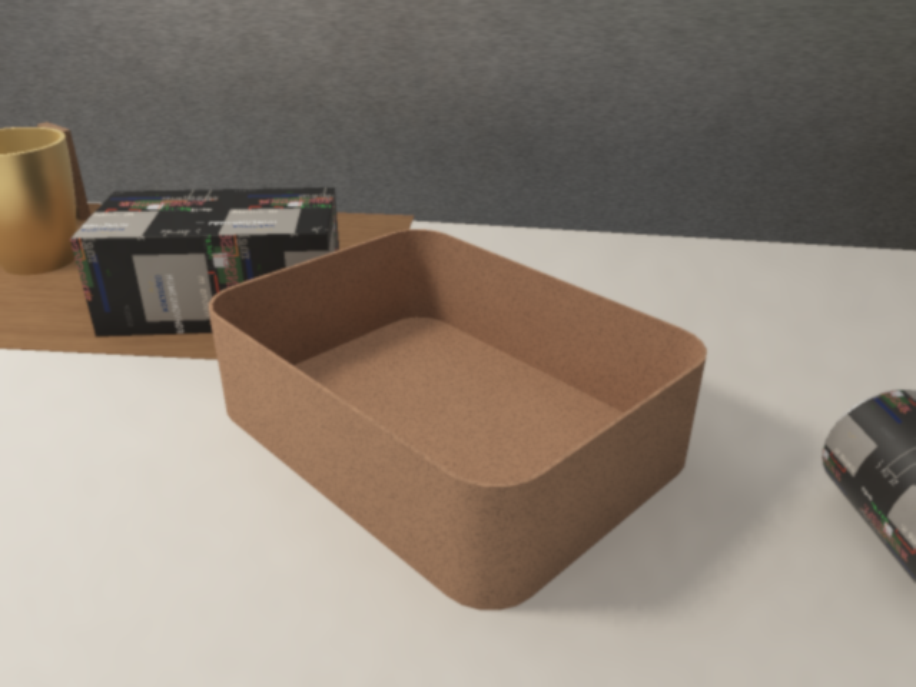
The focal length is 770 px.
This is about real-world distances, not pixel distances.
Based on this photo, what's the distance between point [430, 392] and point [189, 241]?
around 22 centimetres
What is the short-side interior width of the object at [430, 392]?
around 20 centimetres
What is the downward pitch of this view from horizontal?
around 30 deg
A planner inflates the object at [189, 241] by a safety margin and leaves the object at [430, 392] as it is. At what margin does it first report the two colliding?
around 2 centimetres
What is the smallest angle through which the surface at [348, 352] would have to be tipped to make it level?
around 0 deg
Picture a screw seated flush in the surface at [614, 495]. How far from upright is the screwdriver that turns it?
around 90 deg
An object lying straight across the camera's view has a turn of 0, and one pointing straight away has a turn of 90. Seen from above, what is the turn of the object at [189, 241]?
around 5 deg
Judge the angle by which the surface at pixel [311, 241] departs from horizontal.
around 88 deg
